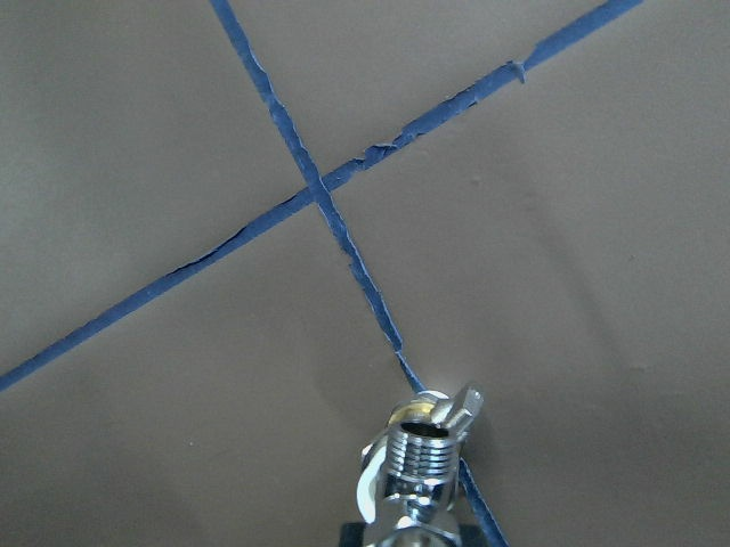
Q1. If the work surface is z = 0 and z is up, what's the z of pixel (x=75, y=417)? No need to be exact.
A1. 0 centimeters

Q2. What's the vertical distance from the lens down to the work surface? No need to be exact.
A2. 29 centimeters

